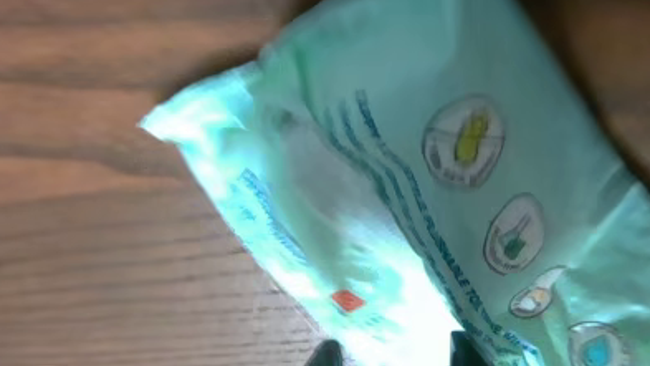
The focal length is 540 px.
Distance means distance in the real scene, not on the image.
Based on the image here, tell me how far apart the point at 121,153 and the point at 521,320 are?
9.5 cm

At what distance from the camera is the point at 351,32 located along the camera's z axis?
94 millimetres

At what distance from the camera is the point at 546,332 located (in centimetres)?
10.3

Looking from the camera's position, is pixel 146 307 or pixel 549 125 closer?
pixel 549 125

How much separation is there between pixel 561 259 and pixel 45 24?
0.384 feet

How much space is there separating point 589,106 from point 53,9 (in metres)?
0.11

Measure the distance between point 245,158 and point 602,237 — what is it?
0.07 metres

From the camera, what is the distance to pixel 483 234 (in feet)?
0.32

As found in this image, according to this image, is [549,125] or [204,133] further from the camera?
[204,133]

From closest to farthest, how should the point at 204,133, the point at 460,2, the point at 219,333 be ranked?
1. the point at 460,2
2. the point at 204,133
3. the point at 219,333

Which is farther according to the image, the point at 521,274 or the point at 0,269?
the point at 0,269

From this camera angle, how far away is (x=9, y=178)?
138 mm

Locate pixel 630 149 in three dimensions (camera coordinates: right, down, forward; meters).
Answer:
(0.061, -0.007, 0.101)

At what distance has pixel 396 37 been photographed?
0.09 meters

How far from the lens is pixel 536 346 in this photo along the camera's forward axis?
103 mm

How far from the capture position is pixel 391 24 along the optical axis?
0.09 meters

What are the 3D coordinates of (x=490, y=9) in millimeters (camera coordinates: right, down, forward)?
(29, -30, 91)

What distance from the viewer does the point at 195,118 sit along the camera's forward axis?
116 mm

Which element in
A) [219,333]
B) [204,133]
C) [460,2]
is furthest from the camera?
[219,333]

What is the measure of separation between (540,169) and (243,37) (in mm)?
64

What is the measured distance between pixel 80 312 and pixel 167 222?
0.04m

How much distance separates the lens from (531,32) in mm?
93

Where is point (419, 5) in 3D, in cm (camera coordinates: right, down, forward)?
(1.6, -3.1, 9.1)
